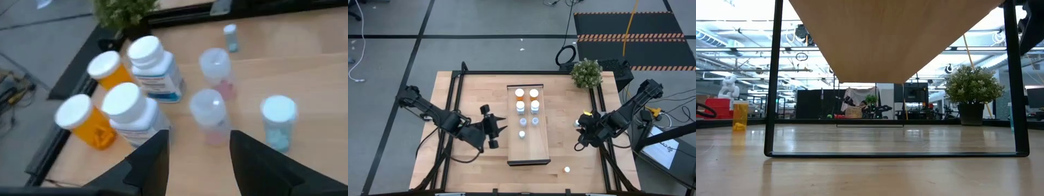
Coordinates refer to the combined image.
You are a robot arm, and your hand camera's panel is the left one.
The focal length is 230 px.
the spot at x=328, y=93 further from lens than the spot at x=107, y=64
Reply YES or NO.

NO

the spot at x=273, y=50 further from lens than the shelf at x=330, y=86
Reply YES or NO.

YES

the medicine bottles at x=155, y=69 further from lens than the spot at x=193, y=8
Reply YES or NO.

NO

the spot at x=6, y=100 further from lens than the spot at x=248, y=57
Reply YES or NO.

YES

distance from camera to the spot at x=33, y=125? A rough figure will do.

The camera is 80 inches from the spot at x=33, y=125.

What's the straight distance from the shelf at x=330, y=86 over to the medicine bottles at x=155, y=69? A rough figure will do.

My estimate is 8 inches.

